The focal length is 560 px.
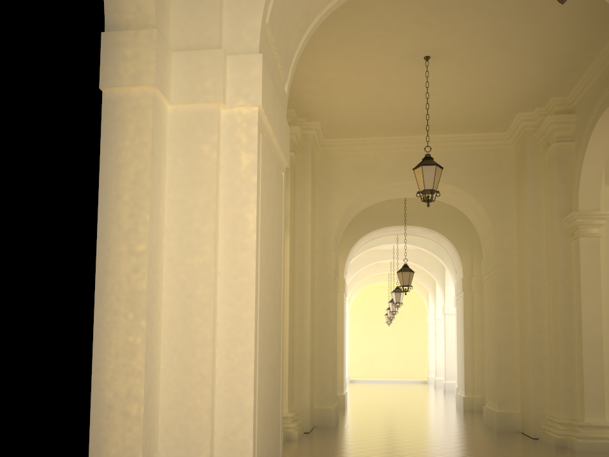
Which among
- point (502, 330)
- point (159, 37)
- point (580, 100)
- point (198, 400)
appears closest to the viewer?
point (198, 400)

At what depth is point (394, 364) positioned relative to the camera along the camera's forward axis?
37770 millimetres

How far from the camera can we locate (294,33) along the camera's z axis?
5792mm

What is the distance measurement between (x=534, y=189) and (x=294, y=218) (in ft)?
16.3

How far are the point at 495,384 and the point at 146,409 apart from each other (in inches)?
396

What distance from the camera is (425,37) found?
927 centimetres

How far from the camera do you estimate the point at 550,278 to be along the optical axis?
435 inches

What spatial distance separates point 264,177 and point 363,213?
42.9 feet

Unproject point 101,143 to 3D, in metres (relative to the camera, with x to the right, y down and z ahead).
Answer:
(-1.50, -0.62, 4.26)

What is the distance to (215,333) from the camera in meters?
4.21

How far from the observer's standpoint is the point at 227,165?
4.54 meters

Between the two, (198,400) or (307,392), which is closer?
(198,400)

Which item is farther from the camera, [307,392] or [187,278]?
[307,392]

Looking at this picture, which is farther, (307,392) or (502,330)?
(502,330)

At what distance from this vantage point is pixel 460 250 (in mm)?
17042

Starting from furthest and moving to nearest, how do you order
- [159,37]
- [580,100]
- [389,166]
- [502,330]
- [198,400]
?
[389,166] → [502,330] → [580,100] → [159,37] → [198,400]

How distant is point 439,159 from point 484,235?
2.14 metres

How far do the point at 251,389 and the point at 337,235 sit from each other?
956 cm

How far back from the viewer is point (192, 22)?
15.5ft

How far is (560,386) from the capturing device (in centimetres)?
1016

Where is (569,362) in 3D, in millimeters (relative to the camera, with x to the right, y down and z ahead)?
(4916, 2468, 10118)

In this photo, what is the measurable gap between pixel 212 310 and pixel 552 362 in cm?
876

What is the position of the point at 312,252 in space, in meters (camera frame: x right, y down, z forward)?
(0.17, 0.53, 12.28)
